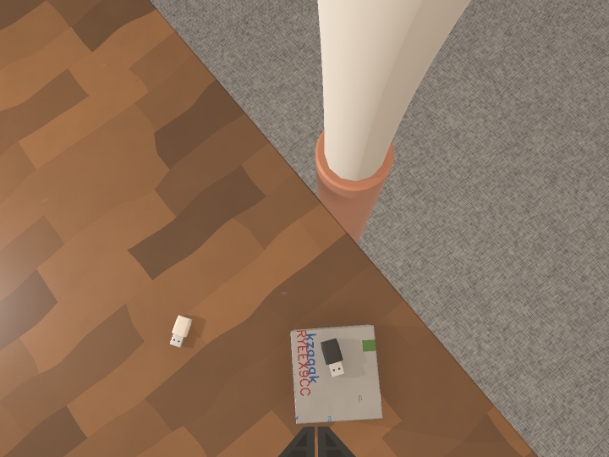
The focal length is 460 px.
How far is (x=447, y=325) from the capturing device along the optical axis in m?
1.285

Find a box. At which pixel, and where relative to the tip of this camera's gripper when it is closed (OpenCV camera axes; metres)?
(338, 390), offset (0.029, 0.086, 0.287)

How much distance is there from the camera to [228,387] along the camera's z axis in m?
0.498

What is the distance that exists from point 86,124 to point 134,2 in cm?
17.3

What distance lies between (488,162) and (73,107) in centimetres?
115.7

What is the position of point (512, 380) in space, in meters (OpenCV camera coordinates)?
(0.566, 0.414, 1.250)

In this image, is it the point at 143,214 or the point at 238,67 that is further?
the point at 238,67

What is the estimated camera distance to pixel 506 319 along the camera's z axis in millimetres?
1281

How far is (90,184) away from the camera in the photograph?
54.9 centimetres

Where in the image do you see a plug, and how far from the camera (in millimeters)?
(180, 330), 504 millimeters

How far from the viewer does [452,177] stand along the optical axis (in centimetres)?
136.5

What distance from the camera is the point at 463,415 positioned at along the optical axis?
1.582ft

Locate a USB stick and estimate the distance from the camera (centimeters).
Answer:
[332, 356], 43.6 centimeters

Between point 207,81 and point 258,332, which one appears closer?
point 258,332

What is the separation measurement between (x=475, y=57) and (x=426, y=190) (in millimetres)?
461

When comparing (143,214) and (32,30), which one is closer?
(143,214)

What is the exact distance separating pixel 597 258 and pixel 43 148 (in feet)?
4.528

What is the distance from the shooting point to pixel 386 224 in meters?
1.347

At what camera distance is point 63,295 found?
1.723 ft

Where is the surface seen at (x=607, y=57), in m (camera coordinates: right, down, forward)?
(0.935, -0.528, 1.415)
